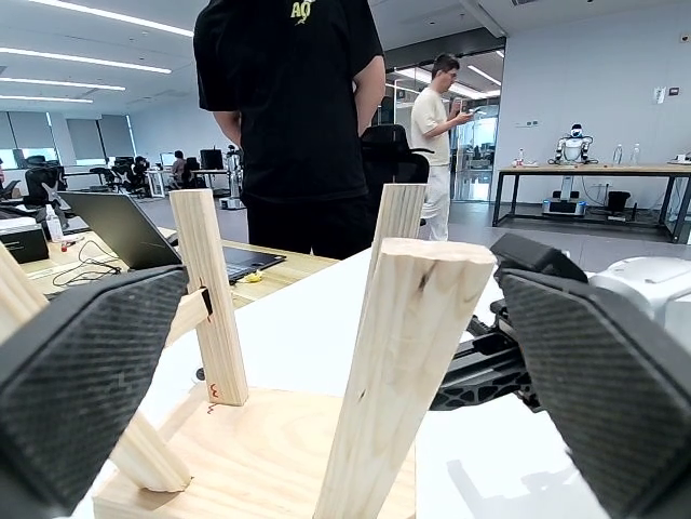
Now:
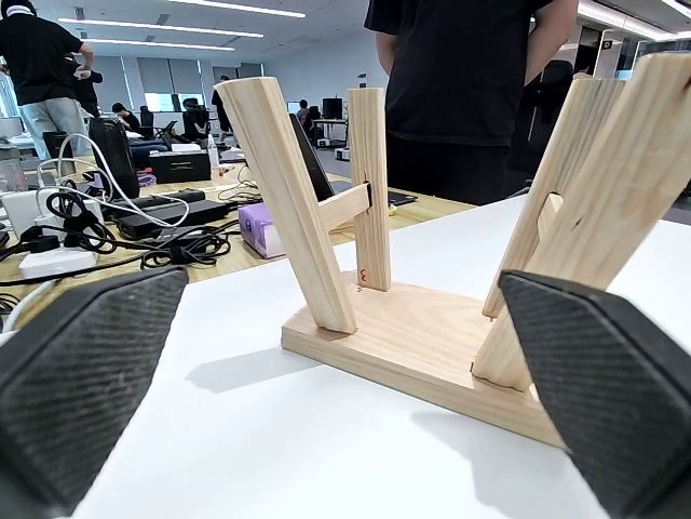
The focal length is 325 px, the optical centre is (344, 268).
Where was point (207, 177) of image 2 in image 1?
[45, 256]
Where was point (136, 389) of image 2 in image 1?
on the gripper
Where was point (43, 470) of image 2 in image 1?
on the gripper
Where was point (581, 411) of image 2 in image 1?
on the gripper
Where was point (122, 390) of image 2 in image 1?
on the gripper
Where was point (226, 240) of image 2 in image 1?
hidden
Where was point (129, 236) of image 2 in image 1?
out of view
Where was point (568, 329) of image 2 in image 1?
on the gripper
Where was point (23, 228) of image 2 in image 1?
out of view
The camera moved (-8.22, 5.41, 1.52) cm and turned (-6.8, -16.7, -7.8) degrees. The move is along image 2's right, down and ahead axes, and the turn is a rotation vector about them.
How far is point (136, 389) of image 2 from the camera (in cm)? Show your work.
In image 1: it moves with the camera, so can't triangulate
Depth by eye ≈ 7.5 cm
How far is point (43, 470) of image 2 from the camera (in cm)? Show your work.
In image 1: it moves with the camera, so can't triangulate
Depth by eye ≈ 5.0 cm
